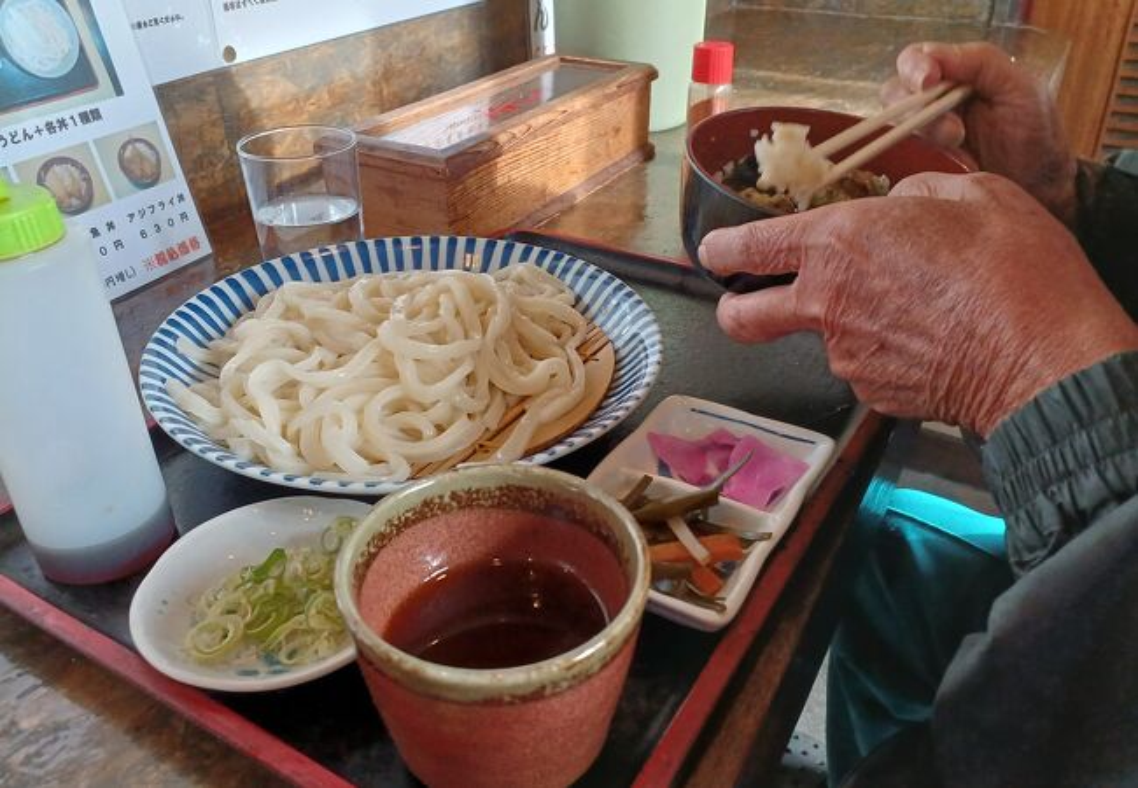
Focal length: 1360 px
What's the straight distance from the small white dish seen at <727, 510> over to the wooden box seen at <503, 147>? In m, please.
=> I'd say 0.320 m.
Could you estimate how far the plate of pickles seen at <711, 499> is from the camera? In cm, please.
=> 51.8 cm from the camera.
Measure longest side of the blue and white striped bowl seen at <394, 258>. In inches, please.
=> I'd put the blue and white striped bowl seen at <394, 258> at 9.4 in.
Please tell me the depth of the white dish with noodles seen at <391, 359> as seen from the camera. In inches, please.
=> The camera is 23.5 in from the white dish with noodles seen at <391, 359>.
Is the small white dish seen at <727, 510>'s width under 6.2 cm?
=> no
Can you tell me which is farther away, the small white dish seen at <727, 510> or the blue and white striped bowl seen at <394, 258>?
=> Farther: the blue and white striped bowl
